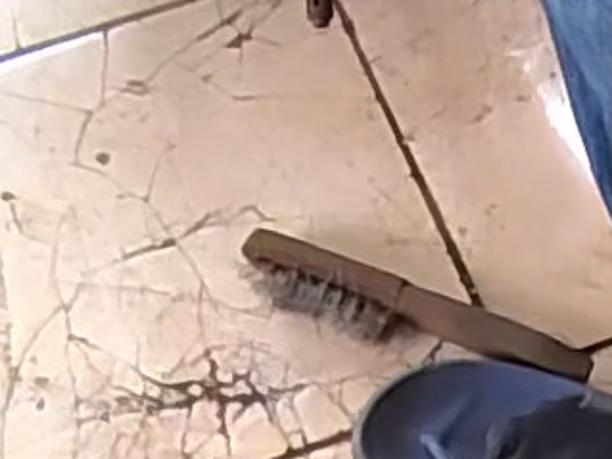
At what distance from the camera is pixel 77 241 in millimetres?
806

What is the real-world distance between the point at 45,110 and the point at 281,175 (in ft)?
0.634

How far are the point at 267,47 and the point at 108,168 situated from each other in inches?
6.10

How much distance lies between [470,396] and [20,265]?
330 millimetres

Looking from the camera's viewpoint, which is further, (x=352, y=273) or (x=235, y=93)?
(x=235, y=93)

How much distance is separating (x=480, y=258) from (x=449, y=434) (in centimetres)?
14.7

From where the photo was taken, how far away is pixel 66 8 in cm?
93.7

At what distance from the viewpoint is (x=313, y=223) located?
0.783 m

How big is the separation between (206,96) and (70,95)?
0.336ft

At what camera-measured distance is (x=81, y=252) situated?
80.1 cm

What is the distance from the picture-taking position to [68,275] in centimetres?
79.0

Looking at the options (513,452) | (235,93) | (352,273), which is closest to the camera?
(513,452)

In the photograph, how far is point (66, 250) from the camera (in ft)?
2.632

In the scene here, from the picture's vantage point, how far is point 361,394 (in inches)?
27.93

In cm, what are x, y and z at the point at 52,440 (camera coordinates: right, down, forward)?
(-15.8, 13.3, 72.1)

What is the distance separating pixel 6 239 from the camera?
2.664 ft

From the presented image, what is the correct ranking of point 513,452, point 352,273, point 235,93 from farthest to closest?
1. point 235,93
2. point 352,273
3. point 513,452

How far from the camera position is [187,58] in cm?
88.9

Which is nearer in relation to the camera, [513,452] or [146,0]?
[513,452]

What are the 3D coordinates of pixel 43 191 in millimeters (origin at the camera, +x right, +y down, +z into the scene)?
(-186, -26, 835)

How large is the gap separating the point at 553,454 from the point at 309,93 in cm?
35.4

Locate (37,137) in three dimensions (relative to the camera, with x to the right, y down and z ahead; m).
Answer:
(-0.195, -0.066, 0.862)
